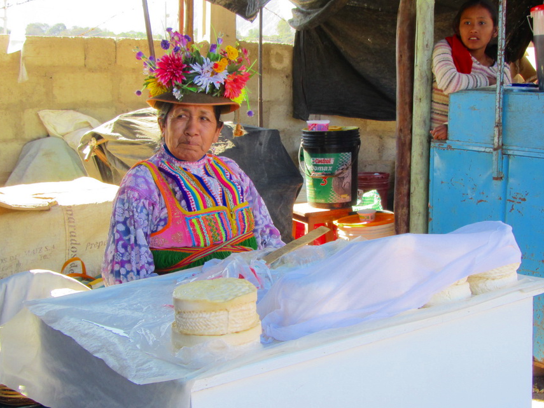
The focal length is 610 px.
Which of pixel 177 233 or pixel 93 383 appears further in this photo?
pixel 177 233

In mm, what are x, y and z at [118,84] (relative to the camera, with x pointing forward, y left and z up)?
(5916, 1482, 1156)

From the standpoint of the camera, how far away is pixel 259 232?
260cm

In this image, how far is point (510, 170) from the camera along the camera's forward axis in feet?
10.7

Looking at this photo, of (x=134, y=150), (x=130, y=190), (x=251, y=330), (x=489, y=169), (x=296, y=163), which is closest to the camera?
(x=251, y=330)

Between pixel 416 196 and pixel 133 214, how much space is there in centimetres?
218

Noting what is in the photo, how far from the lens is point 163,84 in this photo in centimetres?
237

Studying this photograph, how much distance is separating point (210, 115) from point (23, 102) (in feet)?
12.3

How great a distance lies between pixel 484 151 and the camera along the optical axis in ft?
11.1

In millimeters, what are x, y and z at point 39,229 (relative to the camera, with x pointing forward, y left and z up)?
(3495, 1329, -145)

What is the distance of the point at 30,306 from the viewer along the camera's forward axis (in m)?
1.59

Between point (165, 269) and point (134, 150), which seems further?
point (134, 150)

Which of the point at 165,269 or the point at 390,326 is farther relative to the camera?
the point at 165,269

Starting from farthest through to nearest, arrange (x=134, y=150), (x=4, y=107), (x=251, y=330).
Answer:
1. (x=4, y=107)
2. (x=134, y=150)
3. (x=251, y=330)

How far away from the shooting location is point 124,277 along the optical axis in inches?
85.2

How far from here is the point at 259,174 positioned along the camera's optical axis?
4536mm

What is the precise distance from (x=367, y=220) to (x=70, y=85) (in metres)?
3.10

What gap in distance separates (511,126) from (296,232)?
6.89 ft

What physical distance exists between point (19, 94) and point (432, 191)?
3.84 metres

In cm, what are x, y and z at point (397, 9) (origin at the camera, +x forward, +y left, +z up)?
(595, -122, 189)

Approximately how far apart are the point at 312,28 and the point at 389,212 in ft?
7.30

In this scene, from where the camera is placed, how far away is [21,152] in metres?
5.66

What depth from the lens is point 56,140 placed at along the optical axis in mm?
5578
